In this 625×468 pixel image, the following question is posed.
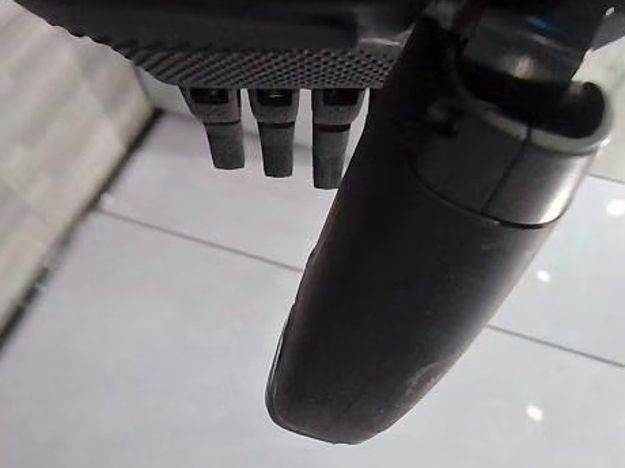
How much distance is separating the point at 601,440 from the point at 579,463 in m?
0.085

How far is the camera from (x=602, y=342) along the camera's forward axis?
0.789 m

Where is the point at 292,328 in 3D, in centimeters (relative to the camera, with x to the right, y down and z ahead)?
(-0.4, 1.9, 8.1)

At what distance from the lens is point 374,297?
61 millimetres

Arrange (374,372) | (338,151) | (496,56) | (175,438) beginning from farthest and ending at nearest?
(175,438), (338,151), (374,372), (496,56)

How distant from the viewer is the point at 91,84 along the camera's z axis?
0.781m

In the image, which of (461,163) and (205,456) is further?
(205,456)

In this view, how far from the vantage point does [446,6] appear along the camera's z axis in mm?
48

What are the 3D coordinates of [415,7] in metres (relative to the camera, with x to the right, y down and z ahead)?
(0.012, -0.025, 0.050)

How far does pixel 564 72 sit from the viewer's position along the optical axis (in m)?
0.045

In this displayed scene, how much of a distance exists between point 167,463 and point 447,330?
0.594m

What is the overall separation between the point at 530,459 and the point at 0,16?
1196mm

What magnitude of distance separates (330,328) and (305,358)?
0.012 m

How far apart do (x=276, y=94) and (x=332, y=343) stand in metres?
0.096

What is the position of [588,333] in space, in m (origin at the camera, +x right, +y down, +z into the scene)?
(0.539, 0.194, 0.791)

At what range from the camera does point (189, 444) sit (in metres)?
0.547

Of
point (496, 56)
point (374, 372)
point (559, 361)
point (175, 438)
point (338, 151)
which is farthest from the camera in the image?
point (559, 361)

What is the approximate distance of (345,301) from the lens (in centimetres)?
6.4

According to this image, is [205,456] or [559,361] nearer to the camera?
[205,456]

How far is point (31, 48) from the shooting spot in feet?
2.461

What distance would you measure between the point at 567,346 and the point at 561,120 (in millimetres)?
869

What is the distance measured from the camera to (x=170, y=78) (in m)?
0.074

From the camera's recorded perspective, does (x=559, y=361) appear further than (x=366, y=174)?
Yes
